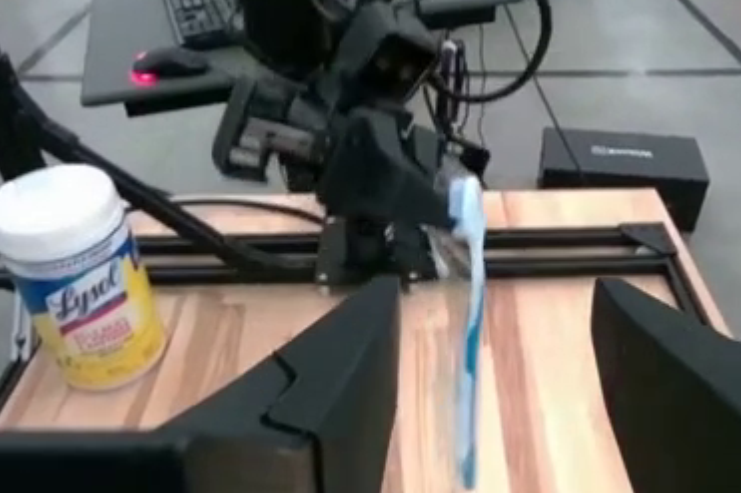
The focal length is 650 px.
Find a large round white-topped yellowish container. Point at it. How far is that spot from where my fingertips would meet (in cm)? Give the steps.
Where the fingertips would meet: pixel (498, 302), depth ≈ 10.9 cm
Large round white-topped yellowish container: pixel (64, 242), depth ≈ 55.2 cm
Forward = object depth - fingertip depth = 55.2 - 10.9 = 44.3 cm
Right of the fingertips ≈ -32.8 cm
Down from the fingertips ≈ 2.5 cm
Straight-line distance = sqrt(forward^2 + right^2 + down^2) = sqrt(44.3^2 + (-32.8)^2 + 2.5^2) = 55.2 cm
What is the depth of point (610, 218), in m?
0.88
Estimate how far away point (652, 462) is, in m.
0.08
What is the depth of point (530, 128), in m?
2.77
